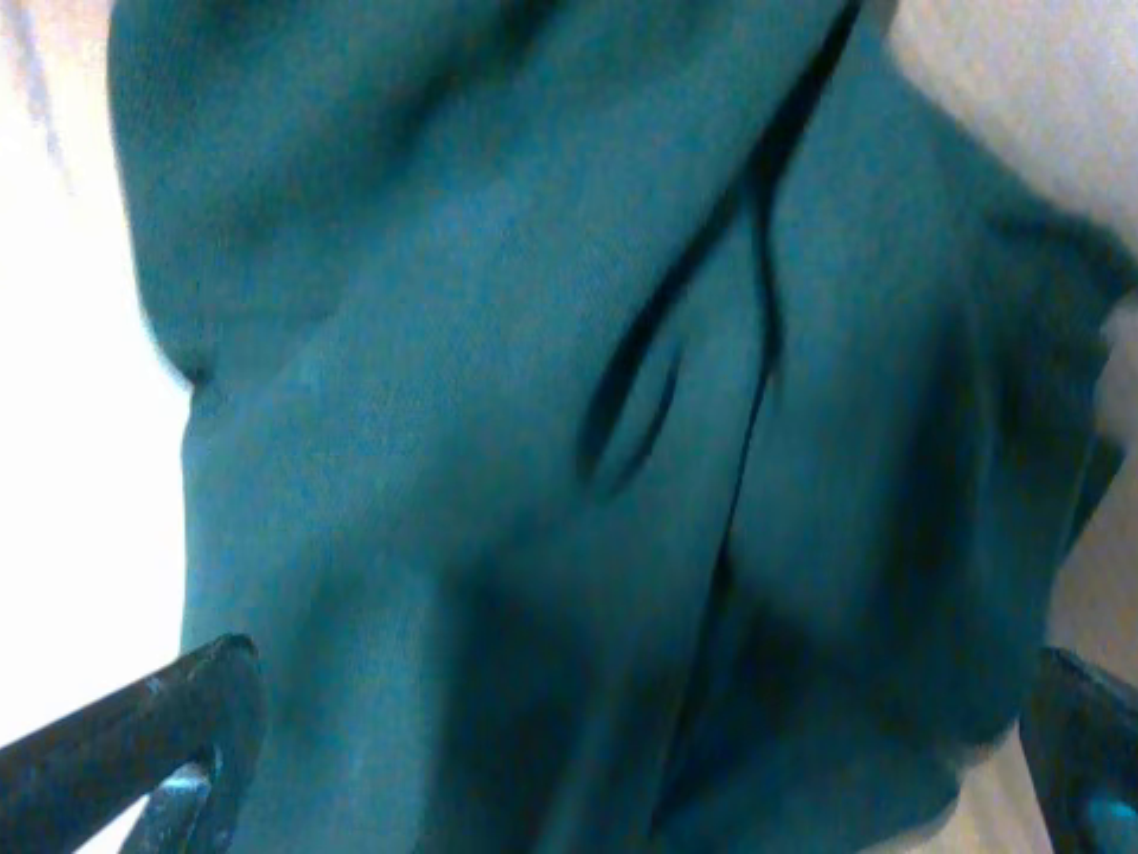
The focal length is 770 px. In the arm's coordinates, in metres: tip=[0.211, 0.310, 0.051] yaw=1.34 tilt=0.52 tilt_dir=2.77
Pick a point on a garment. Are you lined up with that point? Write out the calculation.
Garment: pixel (665, 542)
Spot straight below the gripper: (625, 638)
Error right in the image ≈ 0.007 m
Error up in the image ≈ 0.017 m
Image right, in the arm's axes = (cos(yaw), sin(yaw)) = (cos(1.34), sin(1.34)) = (0.229, 0.973)
Image up, in the arm's axes = (-sin(yaw), cos(yaw)) = (-0.973, 0.229)
Move = error right · image right + error up · image up = 0.007 · (0.229, 0.973) + 0.017 · (-0.973, 0.229) = (-0.015, 0.011) m
Target = tip + move = (0.211, 0.310) + (-0.015, 0.011) = (0.196, 0.321) m
Distance to move = √((-0.015)² + 0.011²) = 0.019 m
Lined up (within 0.02 m)? 0.019 < 0.02, so yes
